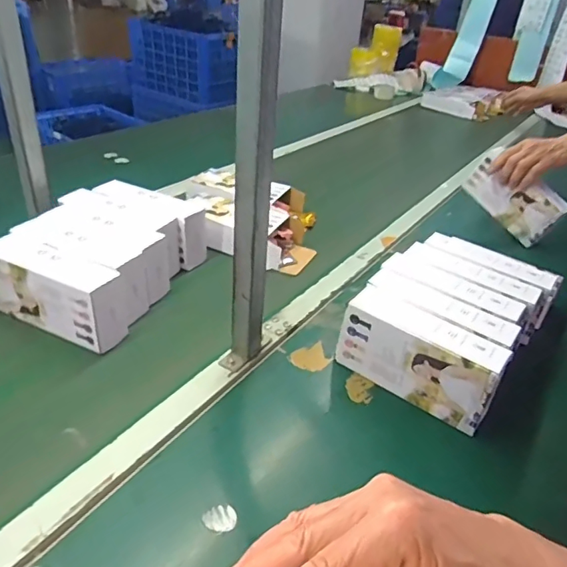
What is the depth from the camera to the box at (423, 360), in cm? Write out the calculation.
Edge pixels: (341, 323), (493, 395)
Actual size parallel to the image plane ~ 20.3 cm
Size in the image = sqrt((493 - 341)**2 + (395 - 323)**2) = 168 px
Focal length ~ 510 px
Depth = focal length * actual size / size in the image = 510 * 20.3 / 168 = 61.6 cm
